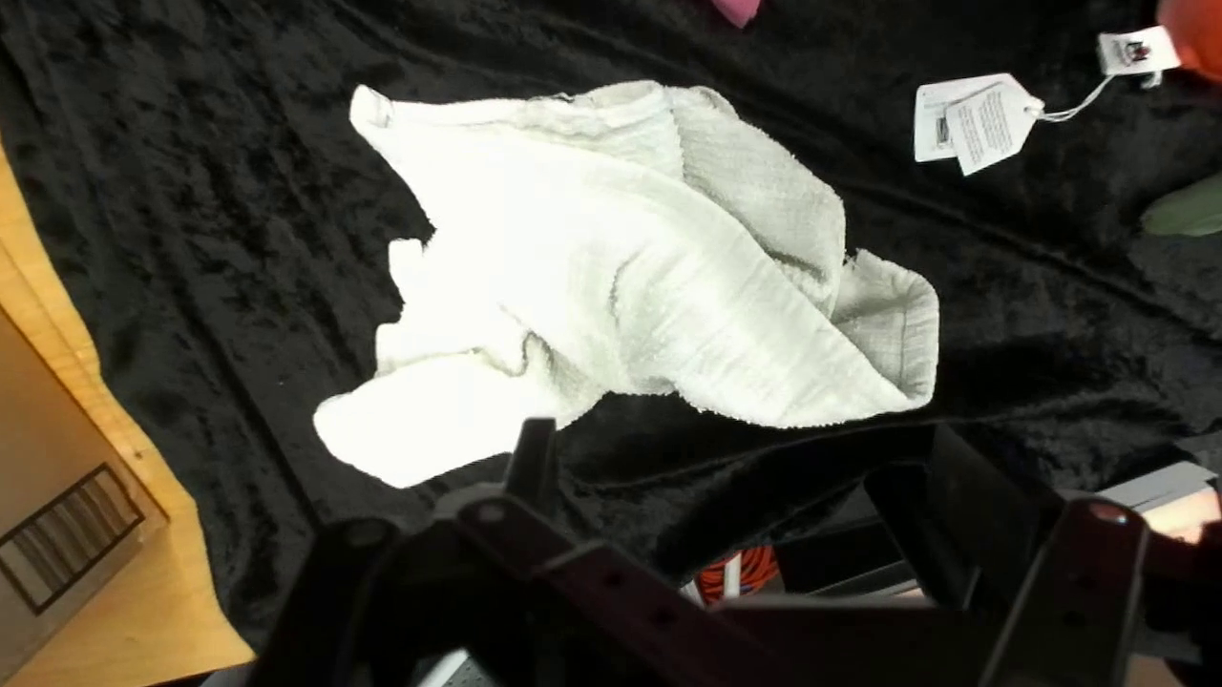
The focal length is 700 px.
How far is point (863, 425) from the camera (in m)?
0.343
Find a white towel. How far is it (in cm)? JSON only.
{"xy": [620, 258], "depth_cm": 28.7}
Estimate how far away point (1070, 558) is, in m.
0.096
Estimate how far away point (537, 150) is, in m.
0.282
